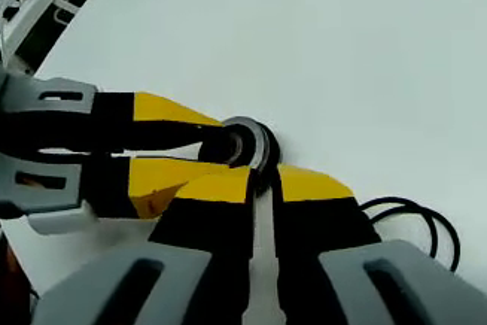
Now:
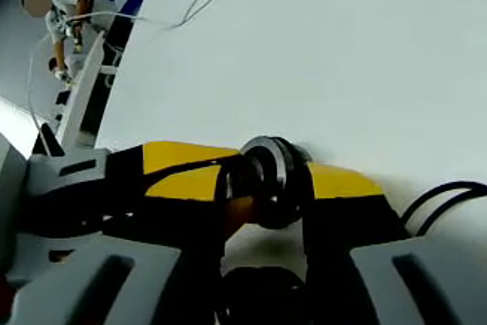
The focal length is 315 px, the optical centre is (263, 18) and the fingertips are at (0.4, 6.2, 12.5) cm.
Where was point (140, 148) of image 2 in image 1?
[131, 95]
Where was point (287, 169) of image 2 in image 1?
[265, 152]
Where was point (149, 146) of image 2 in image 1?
[141, 96]
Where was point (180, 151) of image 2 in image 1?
[171, 108]
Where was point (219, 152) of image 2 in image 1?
[203, 119]
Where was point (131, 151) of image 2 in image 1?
[121, 95]
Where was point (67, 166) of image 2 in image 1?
[50, 91]
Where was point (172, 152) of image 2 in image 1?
[162, 108]
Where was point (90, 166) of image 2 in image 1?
[75, 98]
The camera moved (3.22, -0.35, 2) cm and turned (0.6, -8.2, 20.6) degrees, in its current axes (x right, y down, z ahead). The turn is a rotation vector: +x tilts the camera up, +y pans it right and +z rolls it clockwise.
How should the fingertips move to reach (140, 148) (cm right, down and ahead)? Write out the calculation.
Same point in image 1: (131, 95)
Lens distortion: too large to triangulate
Depth: about 13.5 cm
Right of the camera: about -5.9 cm
Down from the camera: about 6.3 cm
Offset = (right, down, depth) - fingertips = (-5.9, 6.3, 13.5) - (0.4, 6.2, 12.5) = (-6.3, 0.1, 1.0) cm
Would the fingertips close on that exact spot? no
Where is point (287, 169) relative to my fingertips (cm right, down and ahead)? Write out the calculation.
Same point in image 1: (265, 152)
Lens distortion: significant, but it mostly cancels in the depth
With the camera's turn undone = (265, 152) rotated by (-0.6, 8.2, -20.6) degrees = (359, 141)
Parallax in x = 359 - 287 = 72 px
Pixels from centre = 359 - 263 = 96 px
Depth = (focal length * move right - pixels from centre * move ahead) / parallax = (315 * 3.22 - 96 * 2) / 72 = (1014.3 - 192) / 72 = 822.3 / 72 = 11.4 cm
Right of the camera: about 1.0 cm
Down from the camera: about 6.0 cm
Offset = (right, down, depth) - fingertips = (1.0, 6.0, 11.4) - (0.4, 6.2, 12.5) = (0.6, -0.2, -1.1) cm
Would the fingertips close on that exact spot? yes
